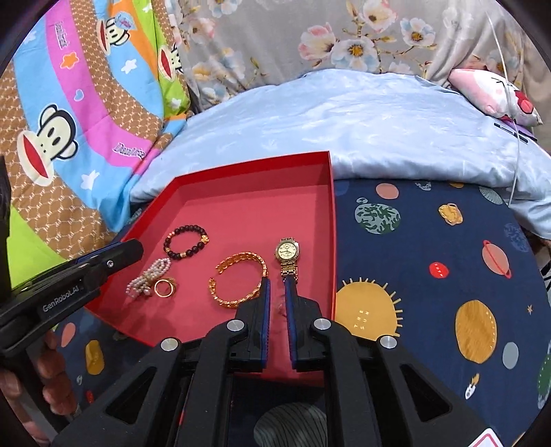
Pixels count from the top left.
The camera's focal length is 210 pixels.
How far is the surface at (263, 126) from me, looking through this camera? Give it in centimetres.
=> About 42.6 cm.
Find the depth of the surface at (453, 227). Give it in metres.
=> About 0.175 m.
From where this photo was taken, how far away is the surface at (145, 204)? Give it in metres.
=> About 0.393 m.
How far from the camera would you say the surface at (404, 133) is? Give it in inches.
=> About 11.4 in.
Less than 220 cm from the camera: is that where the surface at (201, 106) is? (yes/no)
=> Yes.
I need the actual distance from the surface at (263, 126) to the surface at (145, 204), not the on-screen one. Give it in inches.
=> About 12.1 in.
